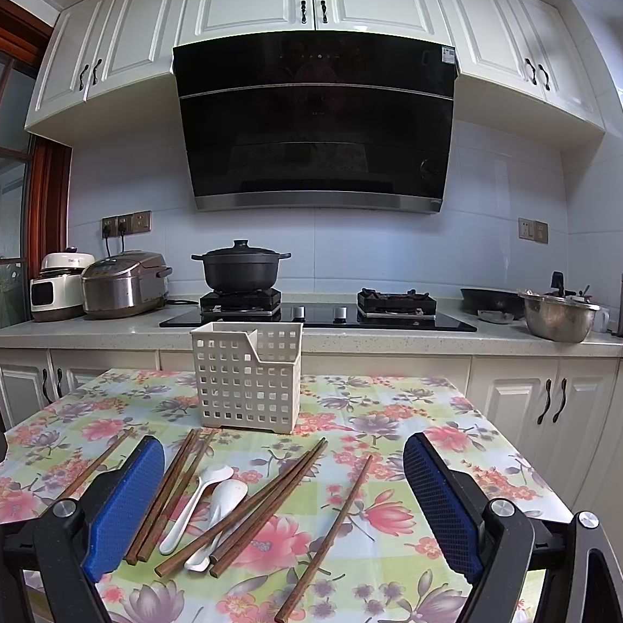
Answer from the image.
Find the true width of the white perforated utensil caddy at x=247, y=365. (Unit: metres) 0.149m
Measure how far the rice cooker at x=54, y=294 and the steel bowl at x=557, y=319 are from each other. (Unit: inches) 61.2in
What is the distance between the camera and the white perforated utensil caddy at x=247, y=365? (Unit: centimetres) 45.6cm
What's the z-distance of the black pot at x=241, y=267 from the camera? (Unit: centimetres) 91.3cm
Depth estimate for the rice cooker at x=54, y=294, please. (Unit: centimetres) 98.6cm
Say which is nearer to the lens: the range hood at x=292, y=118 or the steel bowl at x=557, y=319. the steel bowl
